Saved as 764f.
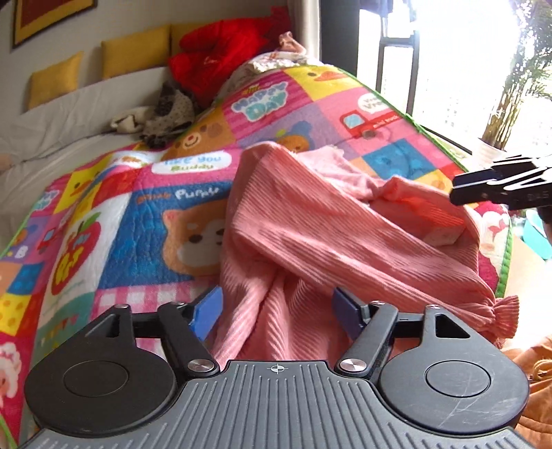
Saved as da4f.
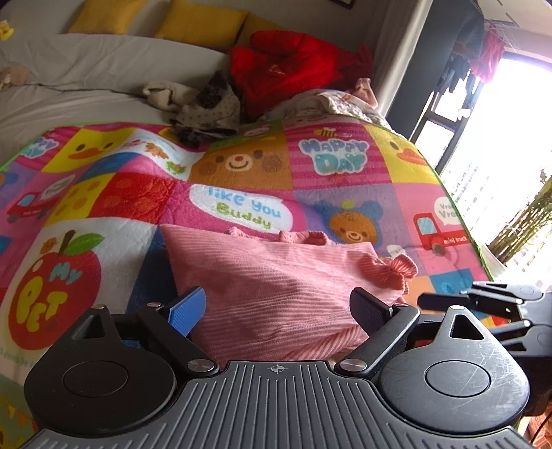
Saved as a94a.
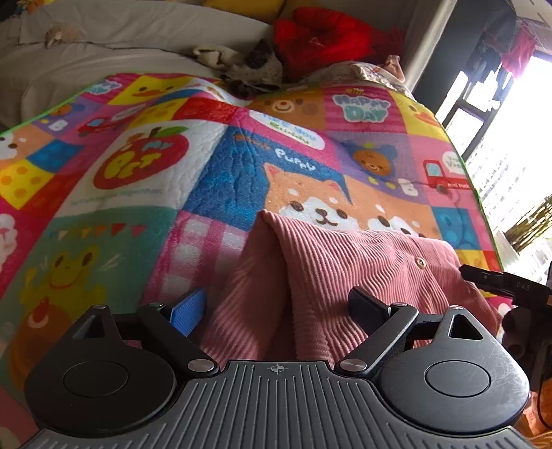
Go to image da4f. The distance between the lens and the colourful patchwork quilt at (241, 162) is 47 cm.
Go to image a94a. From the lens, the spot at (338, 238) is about 17 cm away.
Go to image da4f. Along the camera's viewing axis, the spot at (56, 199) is 29 cm out.
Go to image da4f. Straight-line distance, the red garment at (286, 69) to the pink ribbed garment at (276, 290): 89 cm.
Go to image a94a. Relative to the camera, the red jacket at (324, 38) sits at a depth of 84 cm.
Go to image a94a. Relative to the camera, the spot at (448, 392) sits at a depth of 4 cm.
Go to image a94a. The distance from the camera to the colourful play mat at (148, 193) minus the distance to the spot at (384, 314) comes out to 12 cm.
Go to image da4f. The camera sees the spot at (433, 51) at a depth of 83 cm.
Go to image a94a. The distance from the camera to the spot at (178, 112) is 36 cm.
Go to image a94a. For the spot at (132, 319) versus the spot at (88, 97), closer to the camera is the spot at (132, 319).
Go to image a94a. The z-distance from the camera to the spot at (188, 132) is 31 cm.
